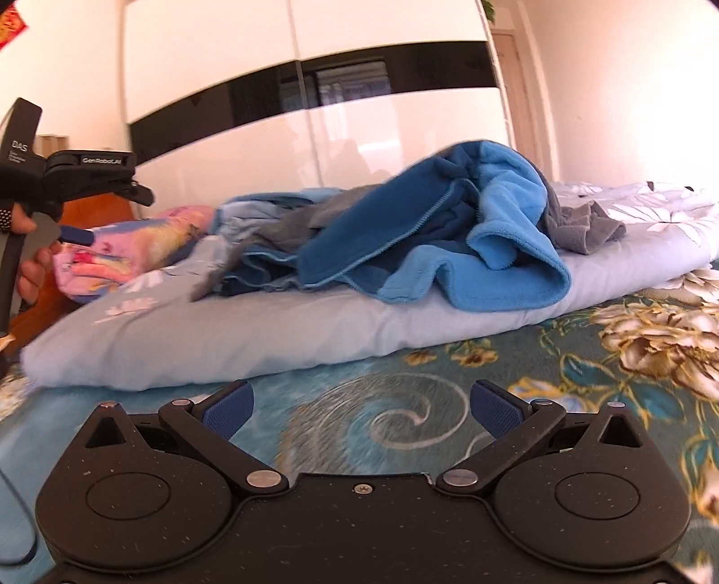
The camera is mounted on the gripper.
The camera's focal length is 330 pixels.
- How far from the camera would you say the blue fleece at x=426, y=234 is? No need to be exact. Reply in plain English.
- The blue fleece at x=426, y=234 lies at roughly 388 millimeters from the camera.
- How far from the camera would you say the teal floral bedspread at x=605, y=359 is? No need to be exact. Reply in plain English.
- The teal floral bedspread at x=605, y=359 lies at roughly 233 millimeters from the camera.
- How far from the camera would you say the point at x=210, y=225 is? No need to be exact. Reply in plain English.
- The point at x=210, y=225 lies at roughly 1347 millimeters from the camera.
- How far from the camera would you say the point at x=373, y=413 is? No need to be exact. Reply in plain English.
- The point at x=373, y=413 lies at roughly 252 millimeters from the camera.
